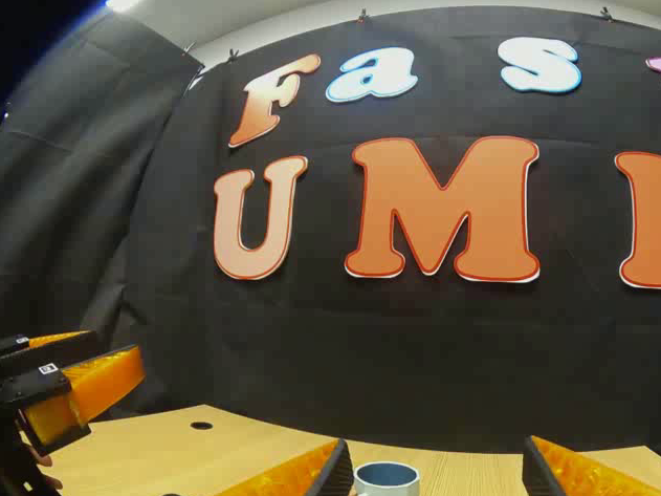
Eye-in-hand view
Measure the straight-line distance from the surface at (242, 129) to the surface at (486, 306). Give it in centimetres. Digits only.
82.5

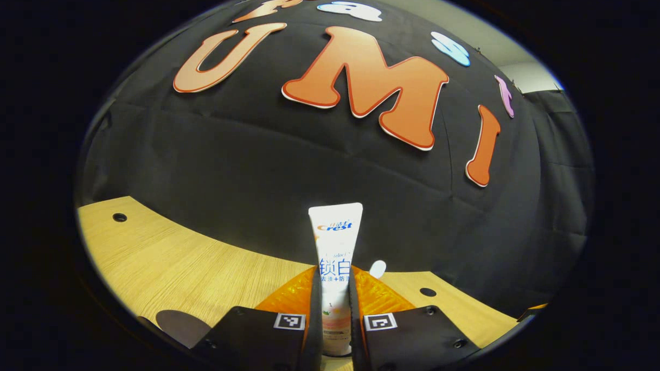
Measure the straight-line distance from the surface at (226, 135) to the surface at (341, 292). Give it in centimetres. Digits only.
38.4

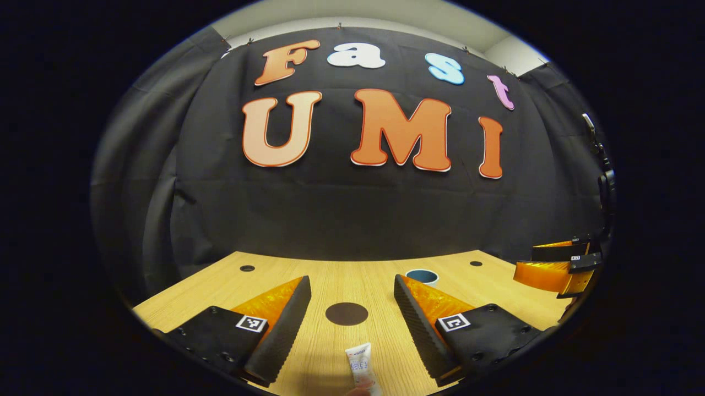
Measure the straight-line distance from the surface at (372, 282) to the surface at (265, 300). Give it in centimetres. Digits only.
35.2

